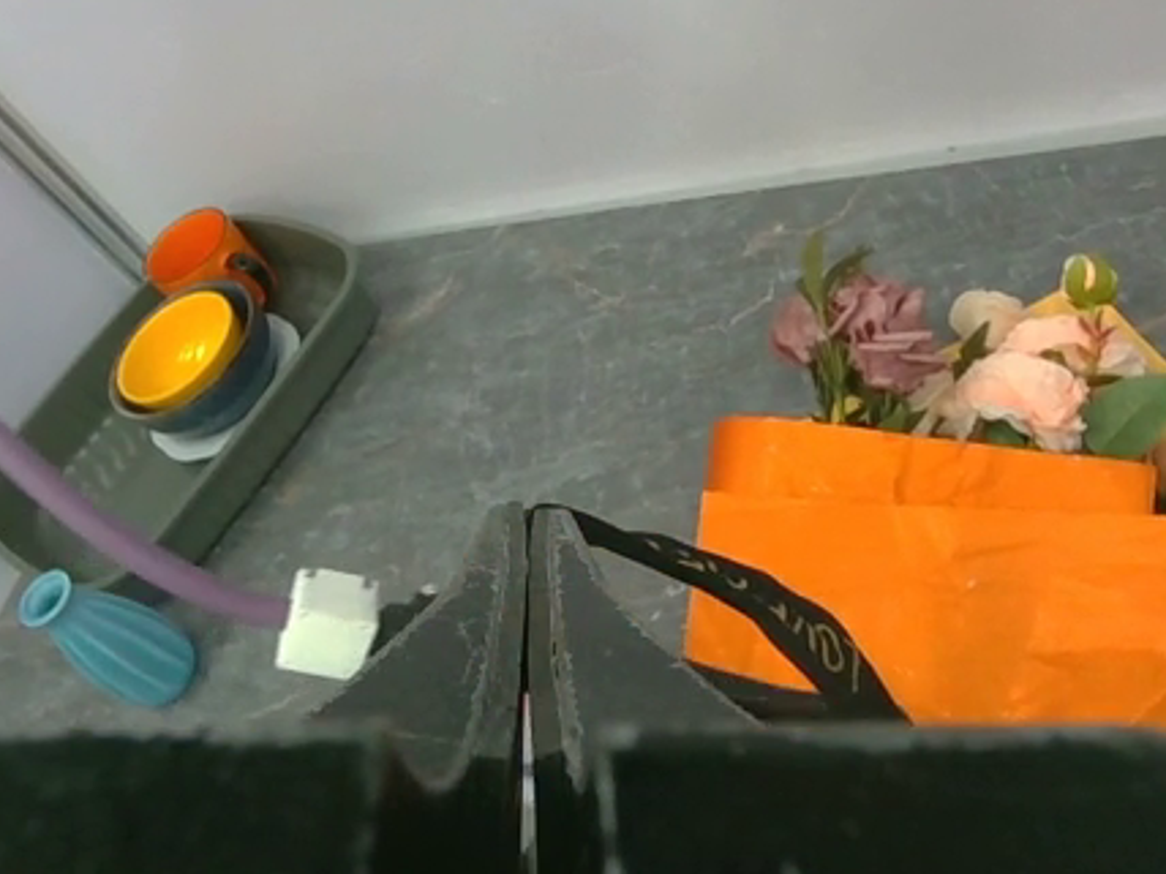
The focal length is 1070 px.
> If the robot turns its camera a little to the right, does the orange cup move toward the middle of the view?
no
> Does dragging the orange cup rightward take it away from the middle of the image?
no
